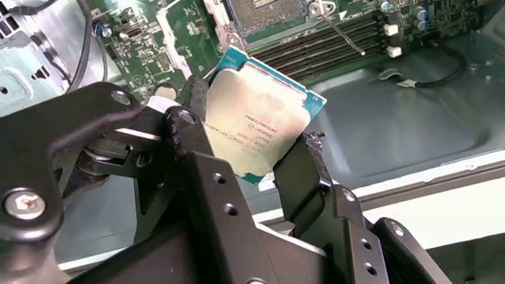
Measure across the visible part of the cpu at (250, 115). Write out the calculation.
Real size ~ 4.3 cm
Endpoints: (207, 87), (292, 144)
Apparent size = sqrt((292 - 207)**2 + (144 - 87)**2) = 102 px
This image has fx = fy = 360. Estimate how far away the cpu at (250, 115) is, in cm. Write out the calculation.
Depth = focal length * real size / apparent size = 360 * 4.3 / 102 = 15.2 cm
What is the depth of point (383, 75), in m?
0.30
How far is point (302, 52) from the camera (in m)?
0.31
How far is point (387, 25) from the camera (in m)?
0.28
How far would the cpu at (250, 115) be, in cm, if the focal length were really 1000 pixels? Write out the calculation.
Depth = focal length * real size / apparent size = 1000 * 4.3 / 102 = 42.2 cm
